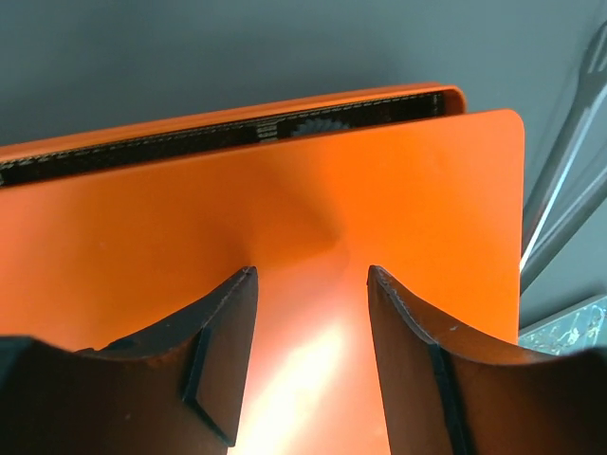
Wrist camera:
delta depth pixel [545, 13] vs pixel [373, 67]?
5.8 centimetres
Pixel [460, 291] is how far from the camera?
18.9 centimetres
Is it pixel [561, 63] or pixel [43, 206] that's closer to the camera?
pixel [43, 206]
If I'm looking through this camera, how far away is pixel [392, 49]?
23.2 centimetres
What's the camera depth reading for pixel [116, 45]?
16.4 centimetres
